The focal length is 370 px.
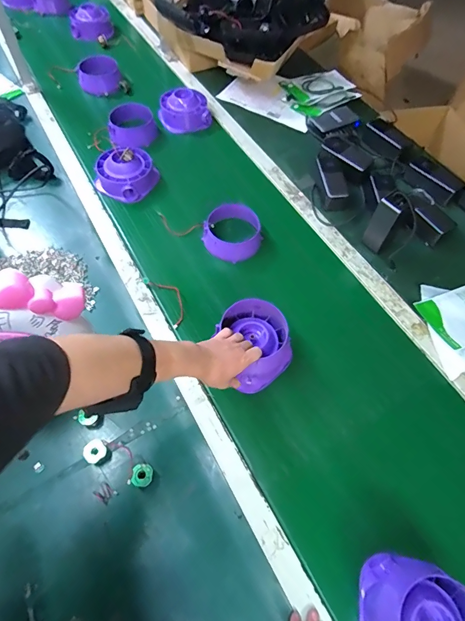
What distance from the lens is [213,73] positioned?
113.8 cm

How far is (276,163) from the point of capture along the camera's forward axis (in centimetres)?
94.6

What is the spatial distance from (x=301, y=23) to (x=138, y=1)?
2.123 ft

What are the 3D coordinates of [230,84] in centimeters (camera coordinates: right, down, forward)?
(-0.5, -67.7, 110.4)

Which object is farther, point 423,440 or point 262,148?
point 262,148

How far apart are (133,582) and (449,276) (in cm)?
79.0

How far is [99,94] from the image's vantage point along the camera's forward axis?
1.064 m

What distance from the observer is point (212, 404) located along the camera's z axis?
632 millimetres

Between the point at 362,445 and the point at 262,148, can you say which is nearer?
the point at 362,445

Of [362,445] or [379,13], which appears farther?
[379,13]

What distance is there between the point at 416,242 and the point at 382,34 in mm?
1916

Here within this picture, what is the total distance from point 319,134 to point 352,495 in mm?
870

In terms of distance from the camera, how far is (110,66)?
1.052 metres

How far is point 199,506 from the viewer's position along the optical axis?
1.818 feet

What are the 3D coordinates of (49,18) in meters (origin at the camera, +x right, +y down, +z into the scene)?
(-0.614, -0.982, 1.240)

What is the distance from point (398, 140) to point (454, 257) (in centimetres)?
33.5

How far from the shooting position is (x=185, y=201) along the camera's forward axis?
3.103 feet

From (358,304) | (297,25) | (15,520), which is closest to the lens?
(15,520)

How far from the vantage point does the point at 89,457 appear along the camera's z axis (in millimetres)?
560

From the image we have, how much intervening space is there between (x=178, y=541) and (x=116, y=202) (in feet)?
2.331

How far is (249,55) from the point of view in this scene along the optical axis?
38.89 inches

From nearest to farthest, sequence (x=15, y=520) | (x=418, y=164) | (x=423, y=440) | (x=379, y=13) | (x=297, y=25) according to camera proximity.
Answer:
(x=15, y=520) → (x=423, y=440) → (x=418, y=164) → (x=297, y=25) → (x=379, y=13)

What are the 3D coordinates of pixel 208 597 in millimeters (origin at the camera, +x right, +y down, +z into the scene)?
(-32, 383, 492)
